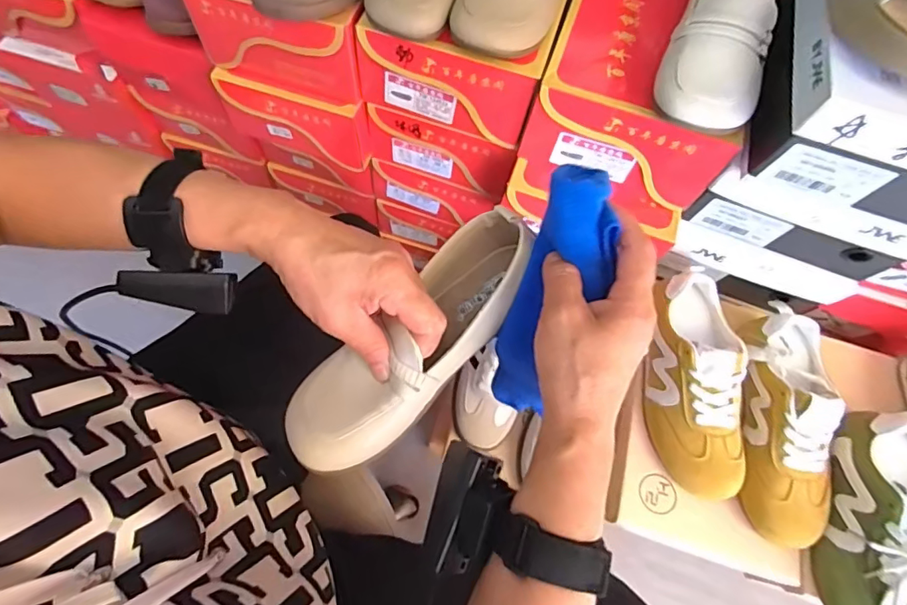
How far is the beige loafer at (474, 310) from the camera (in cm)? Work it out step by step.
Edge pixels: (297, 461), (533, 233)
Physical size across the view ≈ 23.5 cm
Apparent size = √((533 − 297)² + (461 − 233)²) = 328 px
Focal length ≈ 510 px
Distance = focal length × physical size ÷ apparent size = 510 × 23.5 ÷ 328 = 36.5 cm
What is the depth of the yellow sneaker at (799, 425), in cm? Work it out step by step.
Edge pixels: (791, 309), (791, 549)
Physical size across the view ≈ 24.7 cm
Apparent size = 549 − 309 = 240 px
Distance = focal length × physical size ÷ apparent size = 510 × 24.7 ÷ 240 = 52.5 cm
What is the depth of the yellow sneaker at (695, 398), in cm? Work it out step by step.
Edge pixels: (698, 273), (695, 496)
Physical size across the view ≈ 23.6 cm
Apparent size = √((698 − 695)² + (496 − 273)²) = 223 px
Distance = focal length × physical size ÷ apparent size = 510 × 23.6 ÷ 223 = 54.0 cm
